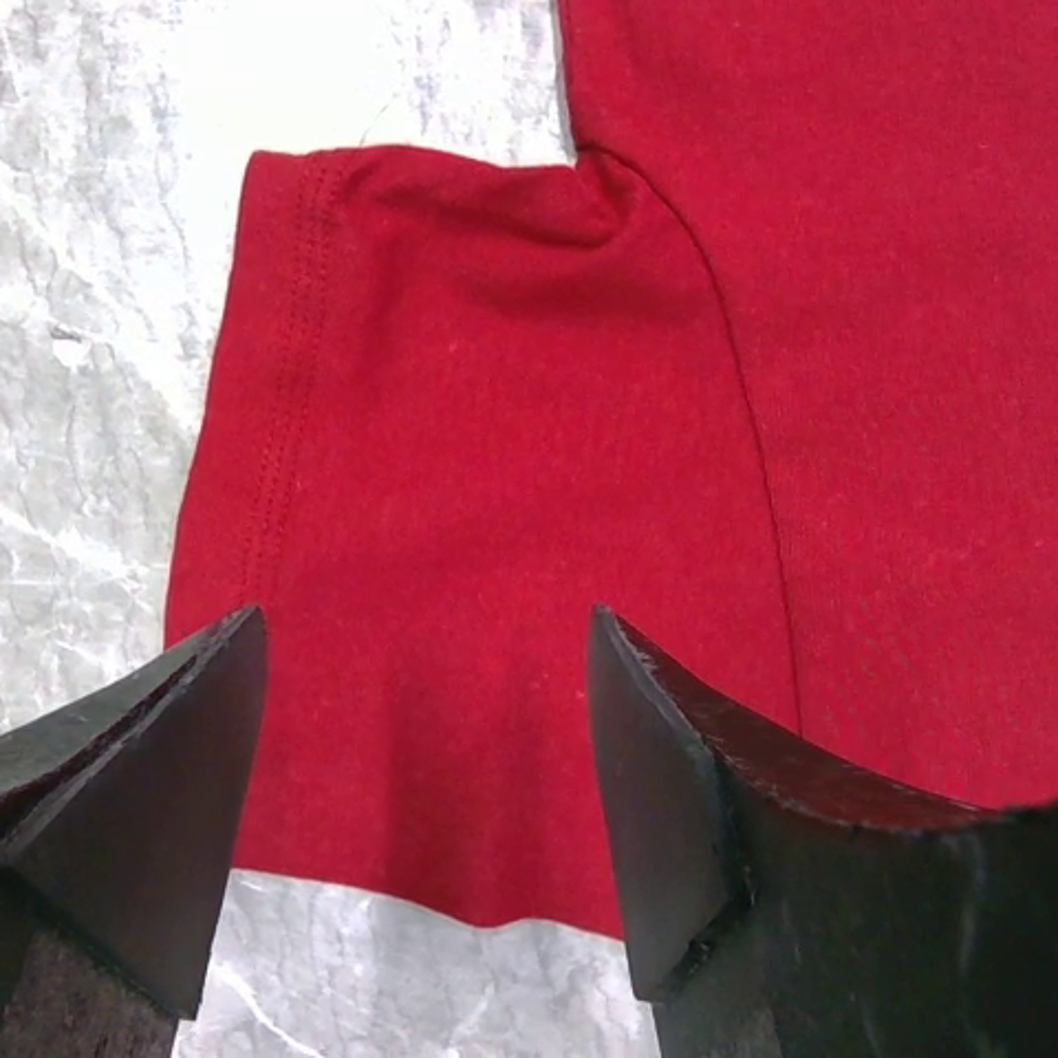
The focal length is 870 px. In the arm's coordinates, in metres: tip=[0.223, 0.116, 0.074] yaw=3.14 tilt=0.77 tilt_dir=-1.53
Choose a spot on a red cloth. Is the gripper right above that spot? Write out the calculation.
Red cloth: at (770, 380)
Going straight down, the gripper lands at: (445, 572)
Offset right in the picture ≈ 0.077 m
Offset up in the picture ≈ 0.046 m
Picture right, in the arm's axes = (cos(yaw), sin(yaw)) = (cos(3.14), sin(3.14)) = (-1.000, 0.002)
Picture up, in the arm's axes = (-sin(yaw), cos(yaw)) = (-0.002, -1.000)
Move = offset right × picture right + offset up × picture up = 0.077 × (-1.000, 0.002) + 0.046 × (-0.002, -1.000) = (-0.077, -0.046) m
New position = tip + move = (0.223, 0.116) + (-0.077, -0.046) = (0.146, 0.070) m
Length of the move = √((-0.077)² + (-0.046)²) = 0.090 m
Lined up (within 0.02 m)? 0.090 ≥ 0.02, so no
